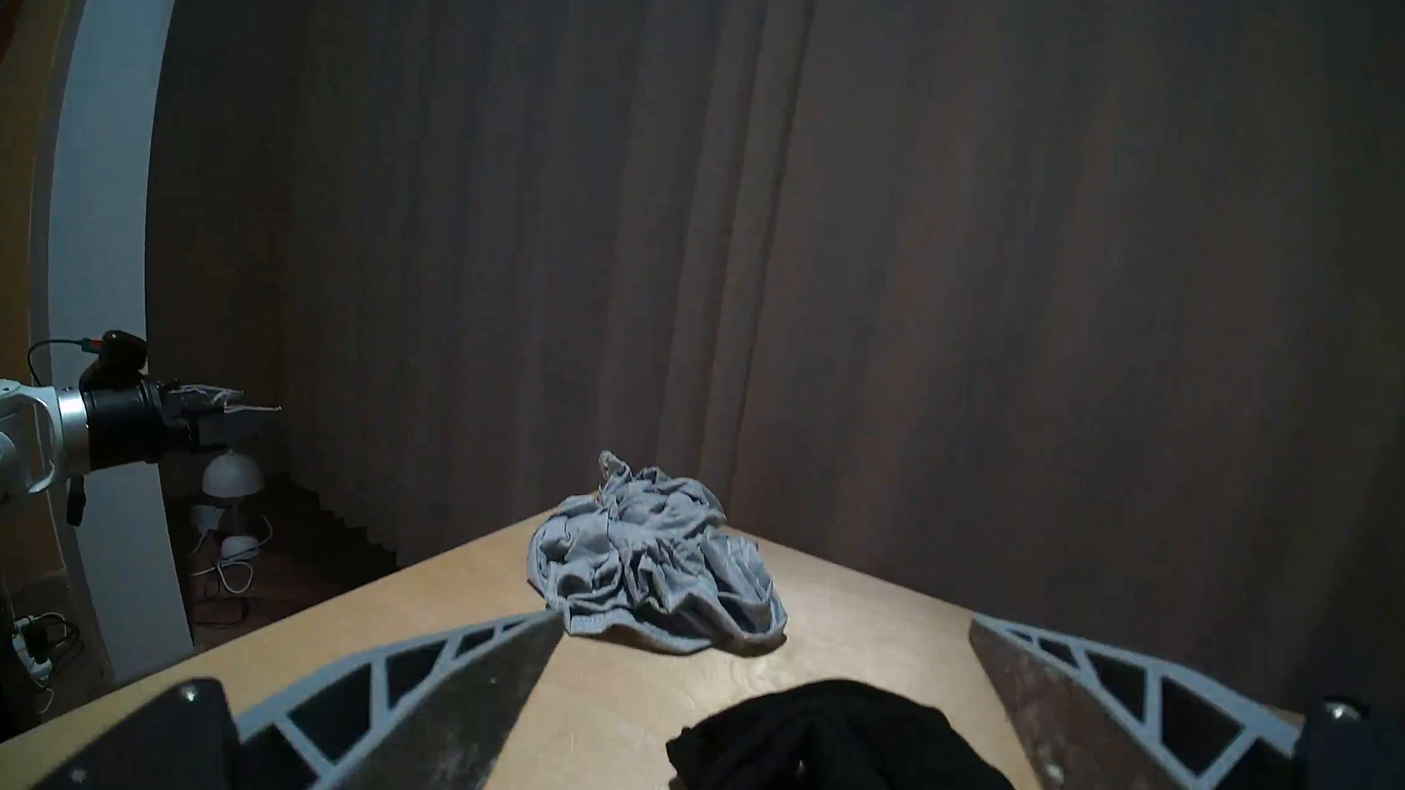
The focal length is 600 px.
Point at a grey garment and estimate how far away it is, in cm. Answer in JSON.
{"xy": [635, 559], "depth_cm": 41.0}
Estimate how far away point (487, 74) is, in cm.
127.6
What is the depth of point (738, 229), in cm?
107.4
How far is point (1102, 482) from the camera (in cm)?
94.8
